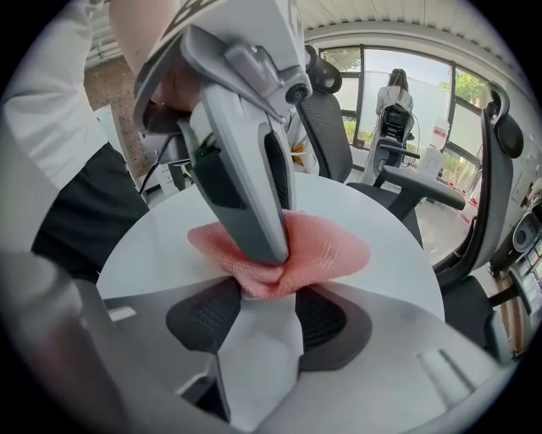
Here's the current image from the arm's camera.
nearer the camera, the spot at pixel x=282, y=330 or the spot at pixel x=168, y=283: The spot at pixel x=282, y=330.
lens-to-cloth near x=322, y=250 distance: 7.9 centimetres.
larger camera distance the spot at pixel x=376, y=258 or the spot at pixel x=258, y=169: The spot at pixel x=376, y=258.
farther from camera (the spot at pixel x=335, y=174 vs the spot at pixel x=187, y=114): The spot at pixel x=335, y=174.
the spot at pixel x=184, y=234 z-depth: 16.4 centimetres.
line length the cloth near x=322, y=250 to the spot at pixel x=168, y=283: 15.8 centimetres.
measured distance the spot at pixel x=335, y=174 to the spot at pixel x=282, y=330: 52.1 centimetres.
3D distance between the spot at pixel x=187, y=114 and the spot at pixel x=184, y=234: 15.3 centimetres.
